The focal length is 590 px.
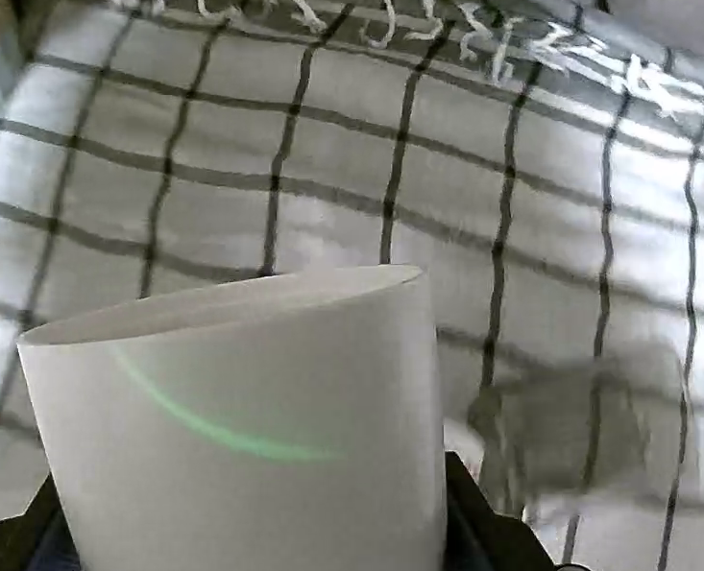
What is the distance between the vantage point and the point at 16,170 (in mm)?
296

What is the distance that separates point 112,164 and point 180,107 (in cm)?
5.1

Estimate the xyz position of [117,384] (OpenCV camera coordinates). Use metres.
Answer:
(-0.029, 0.012, 0.069)

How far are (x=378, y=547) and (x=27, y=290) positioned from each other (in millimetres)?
263

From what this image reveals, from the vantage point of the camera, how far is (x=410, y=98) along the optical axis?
0.33 meters

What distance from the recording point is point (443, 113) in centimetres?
32.4

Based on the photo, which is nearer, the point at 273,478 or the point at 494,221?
the point at 273,478

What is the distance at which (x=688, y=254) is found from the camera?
0.31 m

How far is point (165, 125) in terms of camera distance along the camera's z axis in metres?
0.31

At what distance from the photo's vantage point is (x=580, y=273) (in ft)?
0.99

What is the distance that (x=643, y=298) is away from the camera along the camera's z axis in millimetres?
301

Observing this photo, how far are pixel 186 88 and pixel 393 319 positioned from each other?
0.28m

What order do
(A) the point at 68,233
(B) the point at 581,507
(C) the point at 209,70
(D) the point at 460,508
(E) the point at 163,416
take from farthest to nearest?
(C) the point at 209,70
(A) the point at 68,233
(B) the point at 581,507
(D) the point at 460,508
(E) the point at 163,416

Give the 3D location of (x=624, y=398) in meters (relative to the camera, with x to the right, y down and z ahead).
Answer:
(0.144, 0.057, 0.283)

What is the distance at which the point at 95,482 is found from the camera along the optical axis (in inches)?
2.87

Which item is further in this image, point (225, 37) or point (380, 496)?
point (225, 37)

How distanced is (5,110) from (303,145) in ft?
0.62

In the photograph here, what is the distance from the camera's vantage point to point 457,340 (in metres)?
0.29

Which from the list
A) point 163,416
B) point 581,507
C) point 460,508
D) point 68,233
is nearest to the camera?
point 163,416

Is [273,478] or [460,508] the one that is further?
[460,508]

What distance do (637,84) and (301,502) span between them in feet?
1.16

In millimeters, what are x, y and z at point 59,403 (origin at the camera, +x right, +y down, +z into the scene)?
(-41, 17, 75)

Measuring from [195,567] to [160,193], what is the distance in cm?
25.6
